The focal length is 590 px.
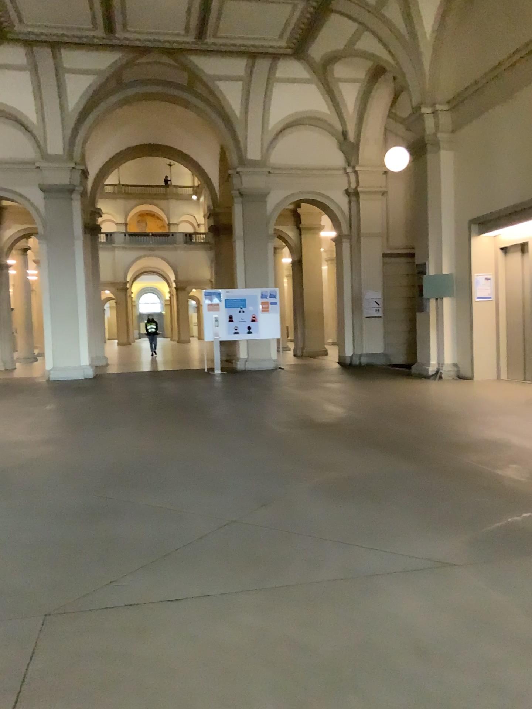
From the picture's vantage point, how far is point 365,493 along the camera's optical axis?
11.5 ft

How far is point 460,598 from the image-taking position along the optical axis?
2.14 metres

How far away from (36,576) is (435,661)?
162 cm

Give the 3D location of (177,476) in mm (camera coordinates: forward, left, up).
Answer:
(3996, 593, -880)

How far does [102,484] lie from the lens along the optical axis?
385 centimetres

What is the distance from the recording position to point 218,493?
11.8ft

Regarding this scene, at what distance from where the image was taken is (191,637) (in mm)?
1933

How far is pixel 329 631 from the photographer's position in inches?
76.4

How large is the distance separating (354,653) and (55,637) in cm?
99

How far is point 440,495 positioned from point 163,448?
2.33 m

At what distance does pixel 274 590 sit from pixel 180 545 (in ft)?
2.16

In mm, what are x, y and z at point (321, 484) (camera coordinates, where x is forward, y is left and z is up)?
(3723, -358, -872)

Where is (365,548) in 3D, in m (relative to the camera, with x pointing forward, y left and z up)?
(2.65, -0.45, -0.91)

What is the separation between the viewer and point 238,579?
93.1 inches

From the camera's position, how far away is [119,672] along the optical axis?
1750 millimetres

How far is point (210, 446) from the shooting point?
4871 mm
